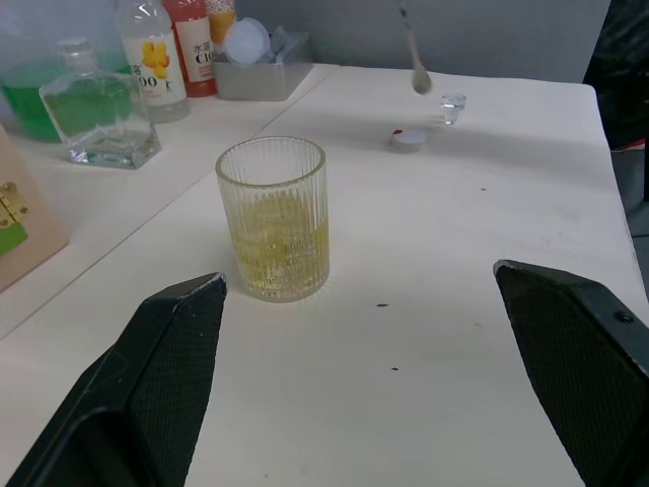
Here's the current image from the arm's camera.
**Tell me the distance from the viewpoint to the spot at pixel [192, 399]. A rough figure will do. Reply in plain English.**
Seen from the camera, the spot at pixel [192, 399] lies at a depth of 0.08 meters.

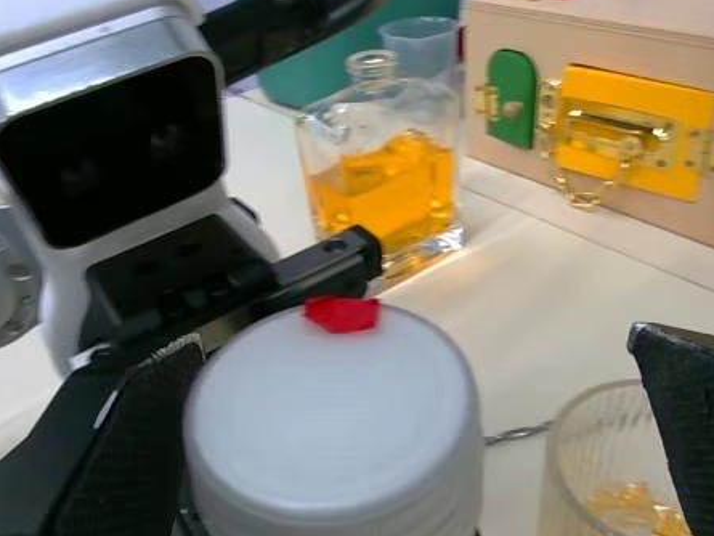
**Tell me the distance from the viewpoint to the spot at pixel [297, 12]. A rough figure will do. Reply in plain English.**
Seen from the camera, the spot at pixel [297, 12] lies at a depth of 0.16 meters.

